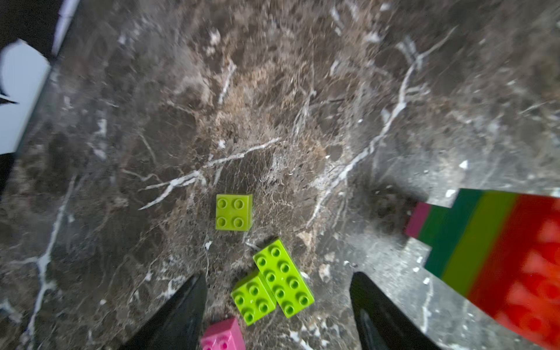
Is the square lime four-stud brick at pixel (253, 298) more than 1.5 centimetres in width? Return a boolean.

True

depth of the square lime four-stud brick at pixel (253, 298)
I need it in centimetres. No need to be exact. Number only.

18

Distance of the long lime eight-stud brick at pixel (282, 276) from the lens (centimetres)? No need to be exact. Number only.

19

